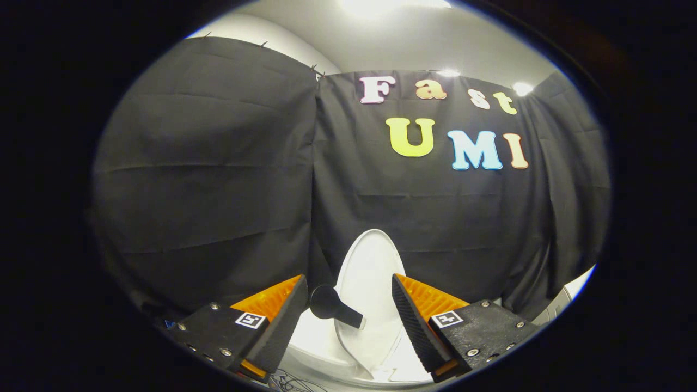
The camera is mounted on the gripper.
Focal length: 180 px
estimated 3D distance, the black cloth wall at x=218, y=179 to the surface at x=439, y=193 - 114.2 centimetres
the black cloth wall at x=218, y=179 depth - 56.4 centimetres
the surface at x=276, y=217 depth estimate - 83.4 centimetres
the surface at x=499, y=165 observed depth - 88.0 centimetres
